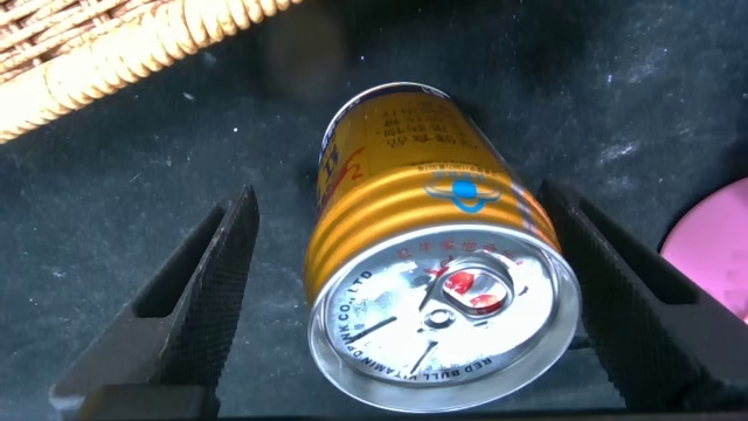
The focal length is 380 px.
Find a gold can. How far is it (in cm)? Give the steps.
Position in the image: (442, 288)
Endpoints: (309, 247), (559, 247)
Size in pixels = 559 - 309 = 250 px
Actual size ~ 5.2 cm
Distance from the camera = focal length * actual size / size in pixels = 380 * 5.2 / 250 = 7.9 cm
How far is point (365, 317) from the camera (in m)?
0.082
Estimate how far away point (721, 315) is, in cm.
6.8
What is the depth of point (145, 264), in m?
0.179
